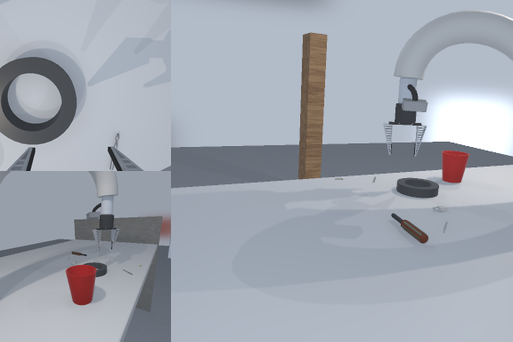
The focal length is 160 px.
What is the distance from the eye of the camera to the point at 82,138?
24.4 centimetres

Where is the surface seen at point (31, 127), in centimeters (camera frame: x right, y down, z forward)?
(-7.4, 5.8, 21.6)

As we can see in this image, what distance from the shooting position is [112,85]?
0.234m

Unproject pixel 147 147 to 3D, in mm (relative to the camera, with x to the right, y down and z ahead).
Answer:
(93, 94, 259)

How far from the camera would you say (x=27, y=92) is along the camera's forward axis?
0.724 ft

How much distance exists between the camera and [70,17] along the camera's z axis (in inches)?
8.25

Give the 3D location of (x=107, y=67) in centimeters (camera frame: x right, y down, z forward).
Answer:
(2.9, -2.4, 22.8)

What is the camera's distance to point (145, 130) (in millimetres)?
253

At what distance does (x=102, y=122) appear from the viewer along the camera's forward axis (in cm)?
24.3

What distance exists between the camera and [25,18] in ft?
0.664

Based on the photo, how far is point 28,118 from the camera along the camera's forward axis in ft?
0.748

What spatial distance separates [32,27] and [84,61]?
0.081 m

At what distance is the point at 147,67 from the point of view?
0.235m
